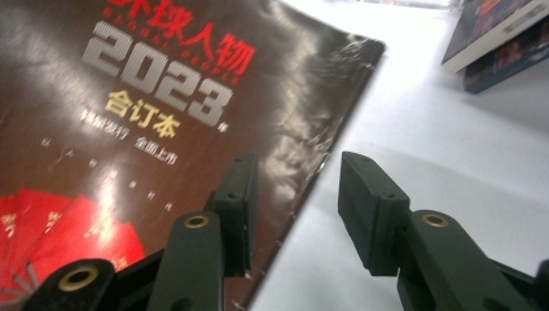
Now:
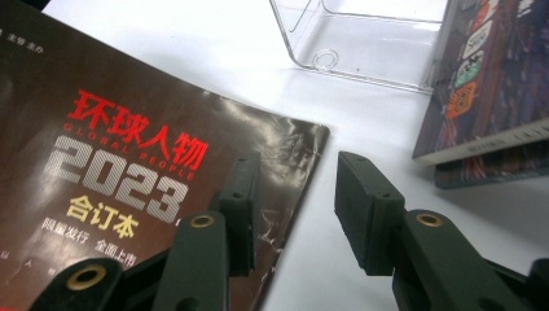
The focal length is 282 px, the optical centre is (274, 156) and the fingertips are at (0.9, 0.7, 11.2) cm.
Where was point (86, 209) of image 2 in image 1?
[125, 105]
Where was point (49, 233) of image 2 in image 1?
[89, 126]
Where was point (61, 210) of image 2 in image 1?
[100, 103]
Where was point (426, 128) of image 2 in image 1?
[458, 34]
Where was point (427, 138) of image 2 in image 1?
[459, 40]
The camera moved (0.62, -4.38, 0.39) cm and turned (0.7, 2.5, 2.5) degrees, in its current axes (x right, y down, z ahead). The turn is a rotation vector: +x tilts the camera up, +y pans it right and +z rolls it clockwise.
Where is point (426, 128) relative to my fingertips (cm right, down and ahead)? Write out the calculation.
In image 1: (458, 34)
Lens distortion: small
With the camera's turn undone = (458, 34) rotated by (-0.7, -2.5, -2.5) degrees = (435, 34)
Disparity in y = 34 - 128 = -94 px
Pixels from centre = 34 - 156 = -122 px
Depth = (focal length * move down - pixels from centre * move ahead) / disparity = (282 * (-4.38) - (-122) * 0.39) / (-94) = (-1235.16 - (-47.58)) / (-94) = -1187.58 / (-94) = 12.6 cm
Right of the camera = (x - centre x) * depth / focal length = (426 - 274) * 12.6 / 282 = 6.8 cm
Down from the camera = (y - centre y) * depth / focal length = (128 - 156) * 12.6 / 282 = -1.3 cm
From the fingertips = (right, down, depth) - fingertips = (6.8, -1.3, 12.6) - (0.9, 0.7, 11.2) = (5.9, -2.0, 1.4) cm
Between the fingers? no
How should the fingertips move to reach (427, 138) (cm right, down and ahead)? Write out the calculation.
In image 1: (459, 40)
Lens distortion: small
With the camera's turn undone = (459, 40) rotated by (-0.7, -2.5, -2.5) degrees = (436, 40)
Disparity in y = 40 - 138 = -98 px
Pixels from centre = 40 - 156 = -116 px
Depth = (focal length * move down - pixels from centre * move ahead) / disparity = (282 * (-4.38) - (-116) * 0.39) / (-98) = (-1235.16 - (-45.24)) / (-98) = -1189.92 / (-98) = 12.1 cm
Right of the camera = (x - centre x) * depth / focal length = (427 - 274) * 12.1 / 282 = 6.6 cm
Down from the camera = (y - centre y) * depth / focal length = (138 - 156) * 12.1 / 282 = -0.8 cm
From the fingertips = (right, down, depth) - fingertips = (6.6, -0.8, 12.1) - (0.9, 0.7, 11.2) = (5.7, -1.5, 0.9) cm
Between the fingers? no
